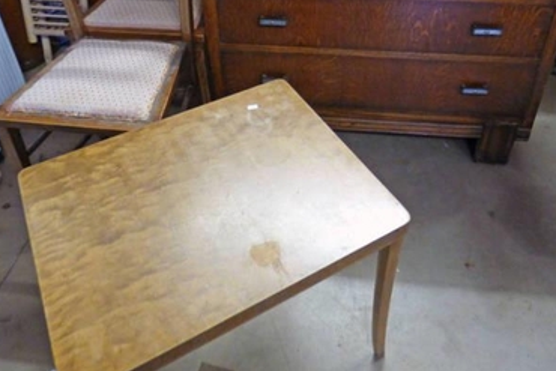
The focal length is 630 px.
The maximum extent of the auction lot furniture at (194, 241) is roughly 60.8 cm.
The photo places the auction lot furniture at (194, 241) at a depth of 108.2 cm.
